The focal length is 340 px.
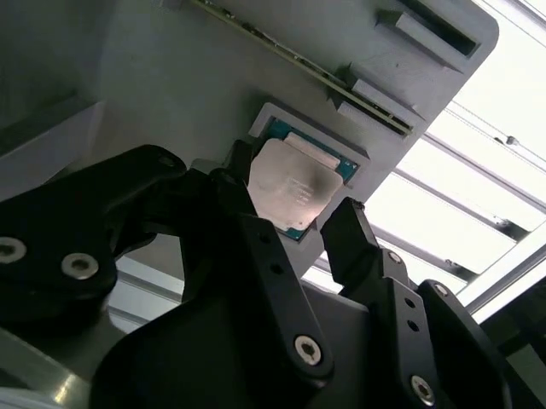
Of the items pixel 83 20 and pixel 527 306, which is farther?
pixel 527 306

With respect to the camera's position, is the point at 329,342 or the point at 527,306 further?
the point at 527,306

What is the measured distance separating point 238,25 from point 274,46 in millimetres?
15

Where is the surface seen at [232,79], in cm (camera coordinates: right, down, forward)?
(-1.8, -5.7, 15.5)

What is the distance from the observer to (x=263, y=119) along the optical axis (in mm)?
151

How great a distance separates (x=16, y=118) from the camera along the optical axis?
0.553ft

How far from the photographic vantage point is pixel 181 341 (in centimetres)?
6.1

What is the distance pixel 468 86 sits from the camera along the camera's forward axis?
0.16 meters

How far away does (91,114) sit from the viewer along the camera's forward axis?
160 millimetres

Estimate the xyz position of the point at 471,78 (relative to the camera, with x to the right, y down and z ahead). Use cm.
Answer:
(9.4, -5.8, 15.7)

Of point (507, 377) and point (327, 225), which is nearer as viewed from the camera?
point (507, 377)

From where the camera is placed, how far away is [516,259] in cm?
20.9

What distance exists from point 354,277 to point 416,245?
0.347 ft

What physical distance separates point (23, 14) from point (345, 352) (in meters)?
0.18

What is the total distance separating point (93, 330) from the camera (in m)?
0.06

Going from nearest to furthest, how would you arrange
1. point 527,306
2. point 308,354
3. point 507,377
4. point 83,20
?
1. point 308,354
2. point 507,377
3. point 83,20
4. point 527,306

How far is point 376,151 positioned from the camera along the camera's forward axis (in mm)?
169

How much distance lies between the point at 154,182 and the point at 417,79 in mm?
123

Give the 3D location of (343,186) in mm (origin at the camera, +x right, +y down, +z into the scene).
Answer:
(38, -9, 178)

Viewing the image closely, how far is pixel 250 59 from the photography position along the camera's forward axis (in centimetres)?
15.0

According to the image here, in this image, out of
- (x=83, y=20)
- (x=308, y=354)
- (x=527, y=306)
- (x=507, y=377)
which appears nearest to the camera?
(x=308, y=354)

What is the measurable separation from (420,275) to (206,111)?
0.17 m
